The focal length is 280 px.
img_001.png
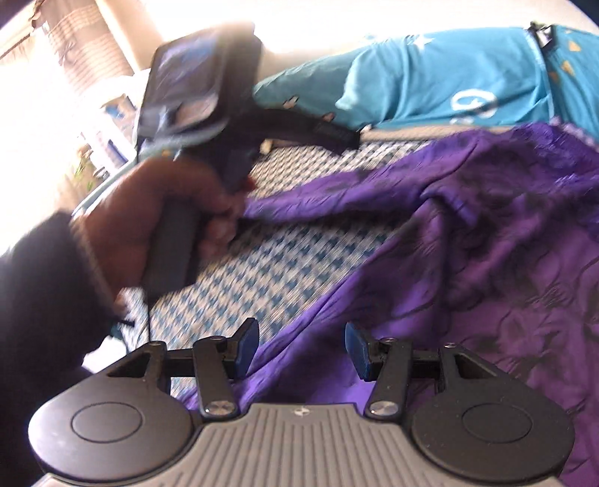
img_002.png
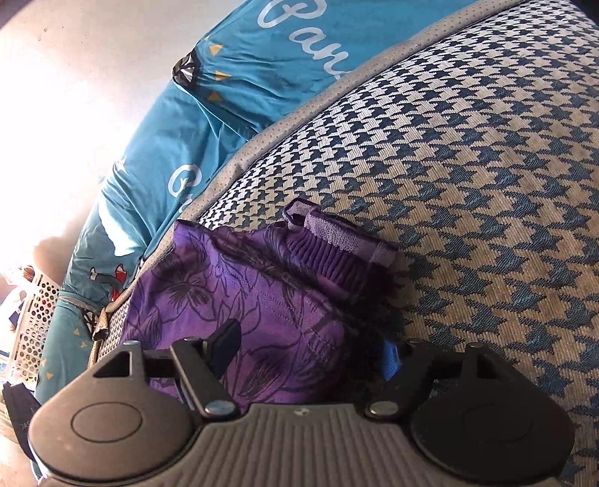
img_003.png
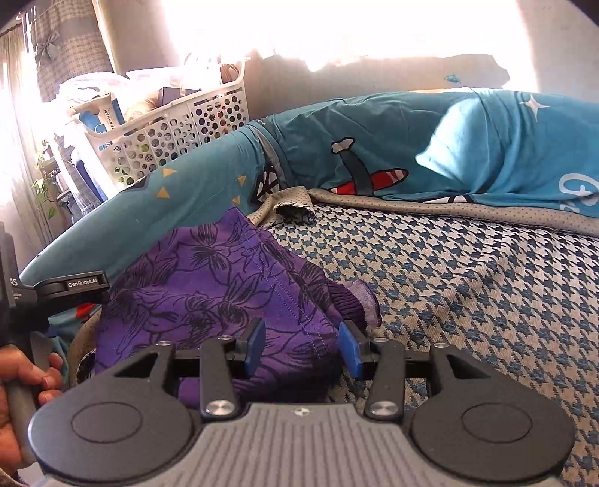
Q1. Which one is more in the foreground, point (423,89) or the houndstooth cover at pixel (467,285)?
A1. The houndstooth cover at pixel (467,285), I think.

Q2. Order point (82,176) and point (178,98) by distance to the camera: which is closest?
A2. Point (178,98) is in front.

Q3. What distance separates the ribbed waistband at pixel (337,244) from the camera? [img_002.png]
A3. About 15.7 cm from the camera.

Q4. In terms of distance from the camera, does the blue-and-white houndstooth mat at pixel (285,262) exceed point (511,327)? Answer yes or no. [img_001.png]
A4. Yes

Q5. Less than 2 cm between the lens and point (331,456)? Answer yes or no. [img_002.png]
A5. No

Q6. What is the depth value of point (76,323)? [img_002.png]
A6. Depth: 58.9 cm.

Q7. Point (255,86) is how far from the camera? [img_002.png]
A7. Point (255,86) sits about 30.6 cm away.

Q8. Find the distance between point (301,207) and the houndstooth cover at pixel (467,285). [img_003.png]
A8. roughly 27.9 cm

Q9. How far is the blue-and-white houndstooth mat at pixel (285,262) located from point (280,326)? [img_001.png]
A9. Roughly 8.6 cm in a straight line.

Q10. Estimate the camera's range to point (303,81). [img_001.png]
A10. I'd say 51.9 cm.

